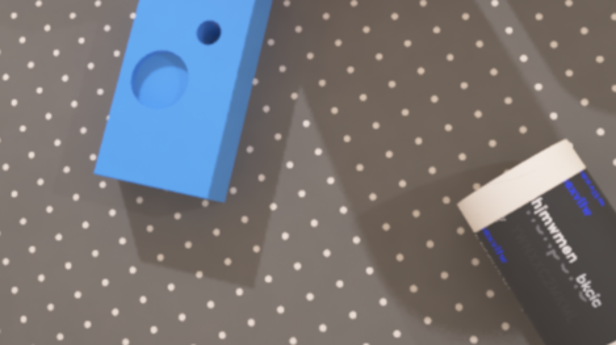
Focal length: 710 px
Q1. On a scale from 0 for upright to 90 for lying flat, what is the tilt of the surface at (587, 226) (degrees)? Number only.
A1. 68

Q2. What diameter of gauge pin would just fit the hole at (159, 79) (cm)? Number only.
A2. 3

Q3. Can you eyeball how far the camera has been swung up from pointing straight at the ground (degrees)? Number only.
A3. 12

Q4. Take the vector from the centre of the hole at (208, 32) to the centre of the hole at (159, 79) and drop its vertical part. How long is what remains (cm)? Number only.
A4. 4

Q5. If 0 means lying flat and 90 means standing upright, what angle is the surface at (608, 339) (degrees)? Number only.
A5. 14

